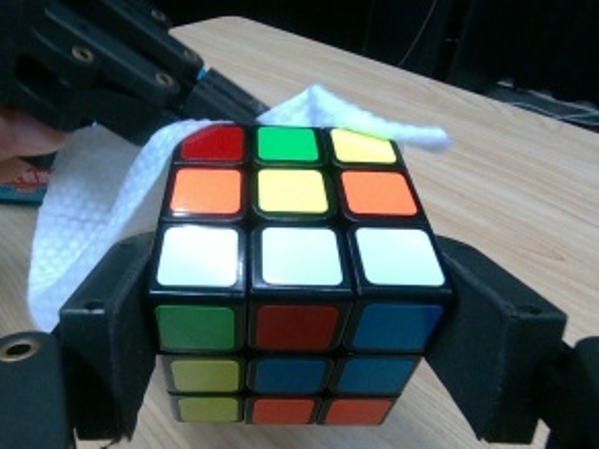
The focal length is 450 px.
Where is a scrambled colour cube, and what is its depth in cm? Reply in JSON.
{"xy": [292, 267], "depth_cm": 8.1}
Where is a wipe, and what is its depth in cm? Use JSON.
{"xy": [87, 226], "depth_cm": 14.5}
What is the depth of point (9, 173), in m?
0.168
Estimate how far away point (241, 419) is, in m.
0.109
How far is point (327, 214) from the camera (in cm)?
9.0
